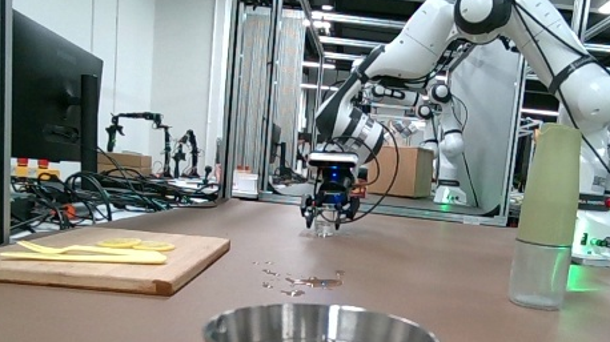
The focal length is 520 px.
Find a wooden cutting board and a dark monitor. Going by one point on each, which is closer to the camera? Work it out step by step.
Wooden cutting board: pixel (195, 252), depth ≈ 71.9 cm
Dark monitor: pixel (56, 77), depth ≈ 129.4 cm
Compare the depths: 71.9 < 129.4
Closer to the camera: wooden cutting board
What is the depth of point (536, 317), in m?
0.617
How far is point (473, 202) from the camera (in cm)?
311.9
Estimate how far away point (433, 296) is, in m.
0.675
